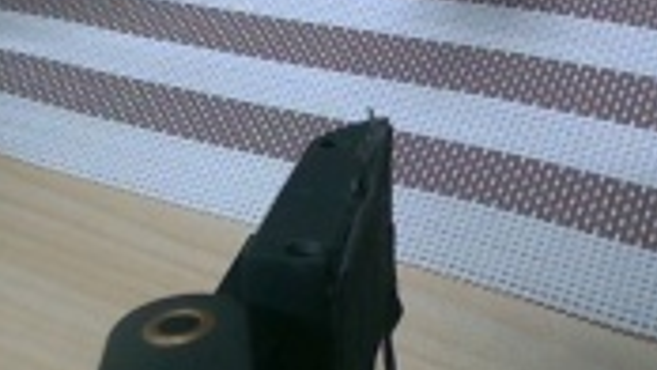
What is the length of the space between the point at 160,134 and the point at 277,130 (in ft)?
0.09

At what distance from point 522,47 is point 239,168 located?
0.06 metres

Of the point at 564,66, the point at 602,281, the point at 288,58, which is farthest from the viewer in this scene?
the point at 288,58

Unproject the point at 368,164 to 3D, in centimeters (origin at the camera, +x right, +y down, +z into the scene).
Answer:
(0.5, -0.2, 9.1)

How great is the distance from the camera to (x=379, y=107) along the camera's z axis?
0.17 meters

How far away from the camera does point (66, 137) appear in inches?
7.71

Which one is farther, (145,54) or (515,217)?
(145,54)

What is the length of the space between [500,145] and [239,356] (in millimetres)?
95

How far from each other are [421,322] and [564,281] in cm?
2.5

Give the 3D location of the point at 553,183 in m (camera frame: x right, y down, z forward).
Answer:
(0.040, 0.000, 0.144)

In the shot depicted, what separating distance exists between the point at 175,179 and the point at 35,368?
0.141ft

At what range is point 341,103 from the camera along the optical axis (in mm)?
171

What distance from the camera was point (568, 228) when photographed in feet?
0.46

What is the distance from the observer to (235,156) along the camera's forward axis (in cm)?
17.5

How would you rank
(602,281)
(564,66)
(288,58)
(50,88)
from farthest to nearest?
(50,88) → (288,58) → (564,66) → (602,281)

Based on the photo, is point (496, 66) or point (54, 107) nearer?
point (496, 66)

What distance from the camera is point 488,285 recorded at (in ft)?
0.46

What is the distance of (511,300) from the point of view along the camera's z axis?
13.7 centimetres

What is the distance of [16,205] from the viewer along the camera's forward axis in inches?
7.51

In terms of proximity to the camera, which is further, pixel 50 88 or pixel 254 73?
pixel 50 88

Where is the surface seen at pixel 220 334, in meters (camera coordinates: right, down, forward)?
(-0.008, 0.012, 0.071)

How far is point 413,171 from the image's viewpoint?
157 mm

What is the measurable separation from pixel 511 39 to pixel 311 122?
44 mm
